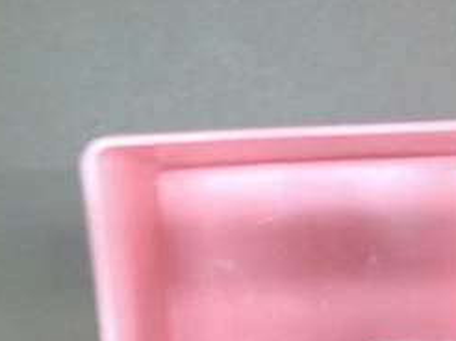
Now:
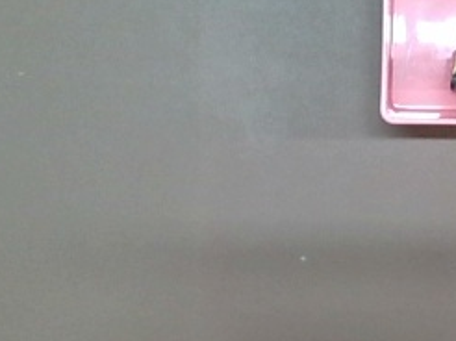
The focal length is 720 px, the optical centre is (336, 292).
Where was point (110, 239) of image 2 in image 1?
out of view
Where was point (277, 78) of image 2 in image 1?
out of view
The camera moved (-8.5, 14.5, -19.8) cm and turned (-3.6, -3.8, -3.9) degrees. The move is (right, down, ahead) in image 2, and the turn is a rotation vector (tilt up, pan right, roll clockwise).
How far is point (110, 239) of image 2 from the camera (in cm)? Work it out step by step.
Same point in image 1: out of view, so can't triangulate
Depth: about 52.8 cm
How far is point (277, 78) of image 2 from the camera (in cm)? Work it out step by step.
Same point in image 1: out of view, so can't triangulate
Depth: about 50.0 cm
